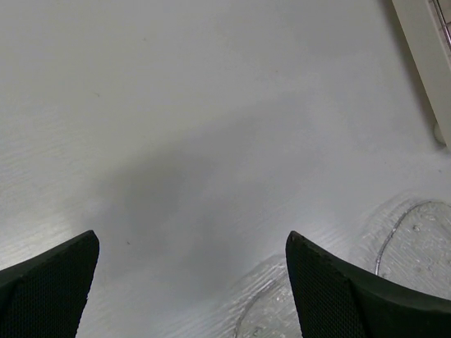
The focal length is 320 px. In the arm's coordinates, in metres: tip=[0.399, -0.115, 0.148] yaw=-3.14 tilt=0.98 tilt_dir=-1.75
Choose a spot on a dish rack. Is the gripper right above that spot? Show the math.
Dish rack: at (434, 24)
Where the gripper would land: (156, 229)
Gap right in the picture ≈ 0.251 m
Gap up in the picture ≈ 0.196 m
Picture right, in the arm's axes = (cos(yaw), sin(yaw)) = (cos(-3.14), sin(-3.14)) = (-1.000, -0.002)
Picture up, in the arm's axes = (-sin(yaw), cos(yaw)) = (0.002, -1.000)
Move = gap right · picture right + gap up · picture up = 0.251 · (-1.000, -0.002) + 0.196 · (0.002, -1.000) = (-0.251, -0.197) m
Goal = tip + move = (0.399, -0.115) + (-0.251, -0.197) = (0.148, -0.312) m
Distance to move = √((-0.251)² + (-0.197)²) = 0.319 m
Lined up (within 0.02 m)? 0.319 ≥ 0.02, so no
